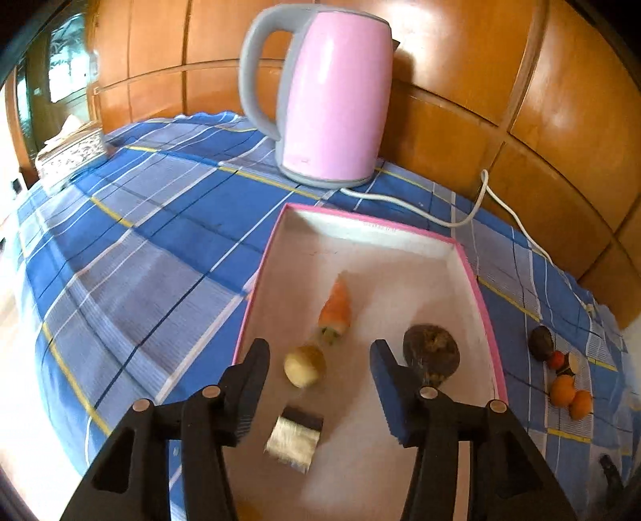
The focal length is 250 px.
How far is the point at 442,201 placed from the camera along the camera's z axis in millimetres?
338

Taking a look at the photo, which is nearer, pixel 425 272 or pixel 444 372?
pixel 444 372

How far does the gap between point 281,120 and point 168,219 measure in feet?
0.577

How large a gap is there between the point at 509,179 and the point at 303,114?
37.3 centimetres

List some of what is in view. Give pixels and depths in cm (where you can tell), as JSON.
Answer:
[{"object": "tray", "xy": [373, 236], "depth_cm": 23.3}, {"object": "pink kettle", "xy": [332, 95], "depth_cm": 21.1}, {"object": "blue checked cloth", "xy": [132, 256], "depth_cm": 19.0}, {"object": "small red fruit", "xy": [556, 359]}, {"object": "small yellow-brown fruit", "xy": [305, 366], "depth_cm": 13.3}]

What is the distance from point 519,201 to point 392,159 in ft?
0.858

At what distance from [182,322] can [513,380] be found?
0.301 m

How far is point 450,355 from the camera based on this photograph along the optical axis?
14.6 centimetres

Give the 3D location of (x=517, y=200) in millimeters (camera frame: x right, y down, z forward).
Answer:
(373, -148, 332)

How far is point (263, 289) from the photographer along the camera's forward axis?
171 millimetres

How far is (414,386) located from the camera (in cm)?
7.6

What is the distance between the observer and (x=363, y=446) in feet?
0.408

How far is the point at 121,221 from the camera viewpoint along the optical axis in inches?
8.66

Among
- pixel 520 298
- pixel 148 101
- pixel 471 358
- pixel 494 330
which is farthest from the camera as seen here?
pixel 148 101

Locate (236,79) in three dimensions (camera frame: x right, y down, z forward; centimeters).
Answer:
(-18.8, -45.8, 40.3)

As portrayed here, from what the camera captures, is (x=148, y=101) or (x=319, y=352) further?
(x=148, y=101)

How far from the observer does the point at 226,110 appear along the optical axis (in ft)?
1.544

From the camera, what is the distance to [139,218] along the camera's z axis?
226 millimetres
